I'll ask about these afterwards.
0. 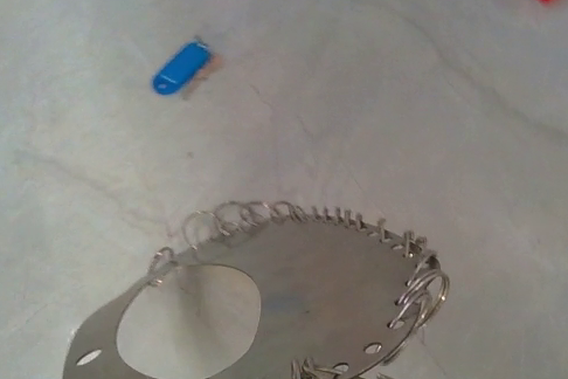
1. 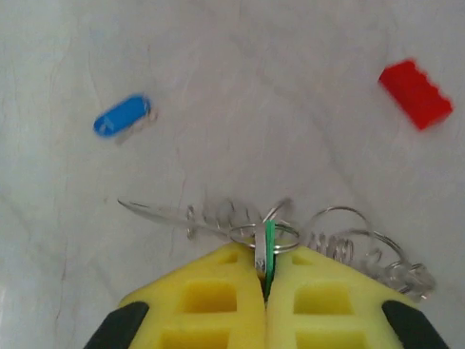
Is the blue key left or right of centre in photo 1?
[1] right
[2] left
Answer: 2
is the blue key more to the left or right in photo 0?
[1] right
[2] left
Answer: 2
